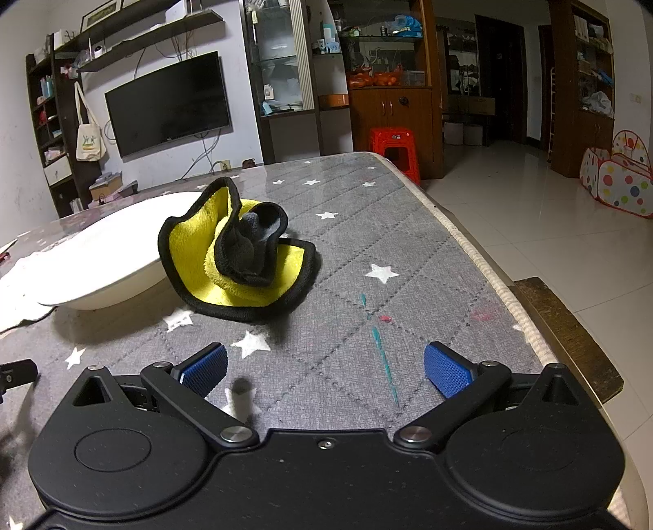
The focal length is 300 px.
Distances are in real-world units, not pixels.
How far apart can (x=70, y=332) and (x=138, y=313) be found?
81mm

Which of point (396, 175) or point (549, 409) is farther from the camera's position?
point (396, 175)

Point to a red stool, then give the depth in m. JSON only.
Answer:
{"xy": [394, 149], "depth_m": 2.020}

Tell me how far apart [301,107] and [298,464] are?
6.780 ft

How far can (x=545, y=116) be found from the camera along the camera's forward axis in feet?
10.298

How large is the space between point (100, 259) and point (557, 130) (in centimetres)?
390.3

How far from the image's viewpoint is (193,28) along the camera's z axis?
1587mm

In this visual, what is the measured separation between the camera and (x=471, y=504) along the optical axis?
34 millimetres

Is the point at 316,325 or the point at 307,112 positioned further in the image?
the point at 307,112

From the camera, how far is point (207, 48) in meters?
1.733

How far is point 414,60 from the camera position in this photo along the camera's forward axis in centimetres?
205.3

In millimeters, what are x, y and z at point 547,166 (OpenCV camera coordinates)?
(2686, -1259, 2812)

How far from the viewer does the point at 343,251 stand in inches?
10.09

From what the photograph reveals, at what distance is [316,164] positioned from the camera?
53.5cm

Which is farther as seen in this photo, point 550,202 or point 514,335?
point 550,202

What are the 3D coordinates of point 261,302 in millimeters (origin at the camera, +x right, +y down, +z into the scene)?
(-43, 22, 199)

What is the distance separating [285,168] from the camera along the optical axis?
52.9 cm

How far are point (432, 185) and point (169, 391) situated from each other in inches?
98.46
